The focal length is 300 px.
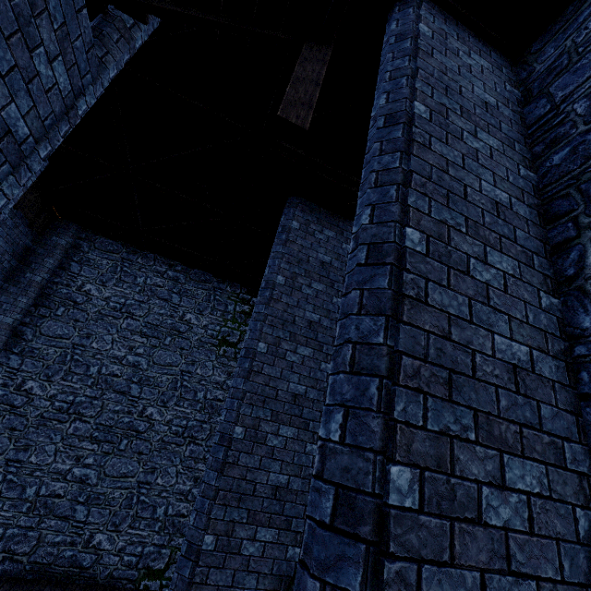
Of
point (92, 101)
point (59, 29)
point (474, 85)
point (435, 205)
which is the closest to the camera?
point (435, 205)

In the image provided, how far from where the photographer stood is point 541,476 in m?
1.77

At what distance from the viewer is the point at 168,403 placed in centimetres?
1014

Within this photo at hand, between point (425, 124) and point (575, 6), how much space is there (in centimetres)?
285

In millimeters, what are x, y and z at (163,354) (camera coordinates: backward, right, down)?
(-10602, -4721, 2104)

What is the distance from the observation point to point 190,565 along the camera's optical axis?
4.21 m

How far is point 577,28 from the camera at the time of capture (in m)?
3.29

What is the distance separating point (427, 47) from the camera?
322 centimetres

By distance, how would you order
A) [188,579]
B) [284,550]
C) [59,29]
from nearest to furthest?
1. [59,29]
2. [188,579]
3. [284,550]

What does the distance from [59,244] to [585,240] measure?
13.3 meters

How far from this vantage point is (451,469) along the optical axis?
1.56 metres

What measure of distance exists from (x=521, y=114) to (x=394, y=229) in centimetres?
300

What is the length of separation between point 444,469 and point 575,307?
1865 millimetres

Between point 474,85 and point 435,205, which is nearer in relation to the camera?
point 435,205

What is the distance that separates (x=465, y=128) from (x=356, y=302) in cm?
234

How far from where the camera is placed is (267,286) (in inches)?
245

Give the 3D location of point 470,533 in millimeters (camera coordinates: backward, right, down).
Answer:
(-1479, 876, 1190)

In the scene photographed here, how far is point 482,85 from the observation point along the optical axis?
11.2 ft

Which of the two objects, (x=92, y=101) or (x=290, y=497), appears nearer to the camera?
(x=92, y=101)

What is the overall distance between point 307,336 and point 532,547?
4.61 metres

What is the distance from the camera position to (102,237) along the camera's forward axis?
11.2 meters

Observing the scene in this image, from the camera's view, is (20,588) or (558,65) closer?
(558,65)

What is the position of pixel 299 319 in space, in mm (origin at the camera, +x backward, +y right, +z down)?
(-6113, 86, 506)
